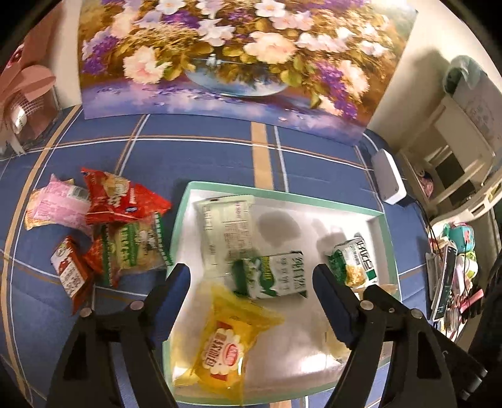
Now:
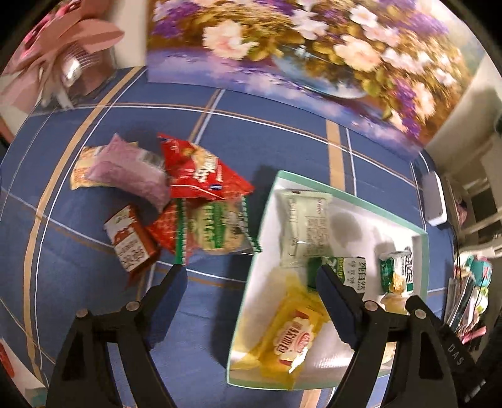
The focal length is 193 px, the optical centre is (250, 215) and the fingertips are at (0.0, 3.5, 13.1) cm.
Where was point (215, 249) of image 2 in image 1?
[130, 267]
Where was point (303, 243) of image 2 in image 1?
[223, 249]
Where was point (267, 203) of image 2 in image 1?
[178, 216]
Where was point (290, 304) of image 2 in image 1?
[213, 315]
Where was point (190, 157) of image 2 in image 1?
[103, 185]
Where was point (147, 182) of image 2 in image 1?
[77, 214]
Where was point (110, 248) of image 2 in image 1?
[59, 279]
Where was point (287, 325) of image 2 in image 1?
[211, 338]
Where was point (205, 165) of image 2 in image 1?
[117, 191]
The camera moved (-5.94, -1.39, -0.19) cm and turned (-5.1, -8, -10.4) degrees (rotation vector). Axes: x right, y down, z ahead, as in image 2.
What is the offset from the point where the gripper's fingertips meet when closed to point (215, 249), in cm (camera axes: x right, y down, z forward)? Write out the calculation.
Match in image 1: (130, 267)
Lens distortion: too large to triangulate
Depth by eye ~ 16.0 cm
Right of the camera = (x - centre x) * depth / focal length = (215 - 250) * 16.0 / 193 = -2.9 cm
Down from the camera = (y - centre y) * depth / focal length = (249 - 215) * 16.0 / 193 = 2.8 cm
From the fingertips = (right, down, depth) - fingertips = (-2.9, 2.8, 16.0) - (0.0, 3.5, 13.1) = (-2.9, -0.7, 2.9) cm
Between the fingers? no
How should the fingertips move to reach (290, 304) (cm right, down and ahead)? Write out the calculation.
Match in image 1: (213, 315)
Lens distortion: too large to triangulate
Depth by eye ~ 15.7 cm
Right of the camera ~ 3.6 cm
Down from the camera ~ 8.0 cm
From the fingertips = (right, down, depth) - fingertips = (3.6, 8.0, 15.7) - (0.0, 3.5, 13.1) = (3.6, 4.5, 2.6) cm
Between the fingers? no
